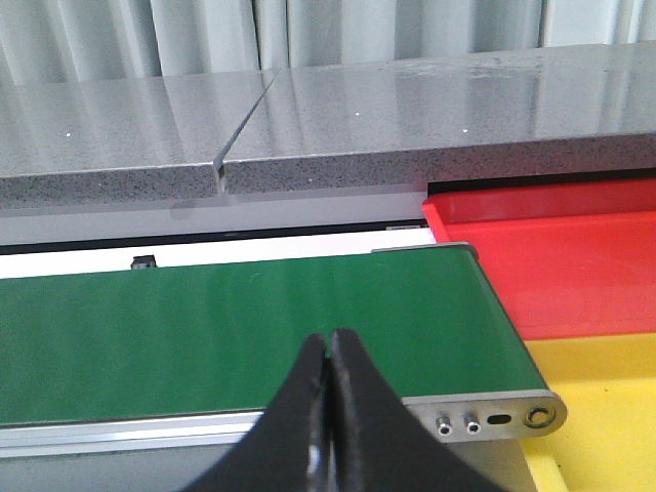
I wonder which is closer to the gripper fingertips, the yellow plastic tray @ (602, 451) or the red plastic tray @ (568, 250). The yellow plastic tray, it's closer.
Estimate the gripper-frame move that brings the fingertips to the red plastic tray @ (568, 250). Using the gripper's own axes, the move from the fingertips to the red plastic tray @ (568, 250) is 23.0 cm right, 11.7 cm down and 36.0 cm forward.
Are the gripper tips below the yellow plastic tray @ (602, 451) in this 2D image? No.
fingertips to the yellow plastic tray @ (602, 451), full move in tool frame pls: Shift 15.5 cm right, 14.8 cm down and 13.3 cm forward.
